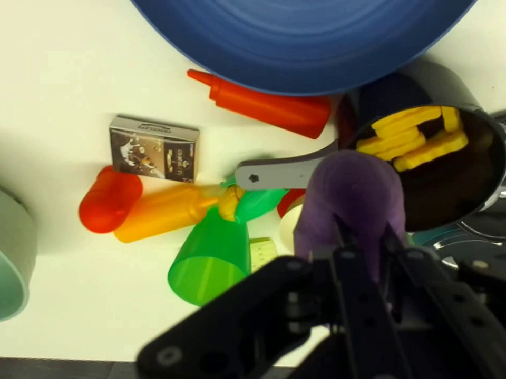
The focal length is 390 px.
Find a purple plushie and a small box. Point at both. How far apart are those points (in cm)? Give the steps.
Purple plushie: pixel (358, 184), depth ≈ 16.2 cm
Small box: pixel (155, 150), depth ≈ 33.9 cm
Difference across the image ≈ 14.8 cm
Depth difference = 33.9 - 16.2 = 17.7 cm
Distance = √(difference across the image² + depth difference²) = √(14.8² + 17.7²) = 23.1 cm
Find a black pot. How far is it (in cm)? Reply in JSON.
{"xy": [455, 195], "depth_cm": 31.4}
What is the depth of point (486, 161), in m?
0.290
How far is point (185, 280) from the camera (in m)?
0.373
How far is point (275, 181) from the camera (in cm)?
28.6
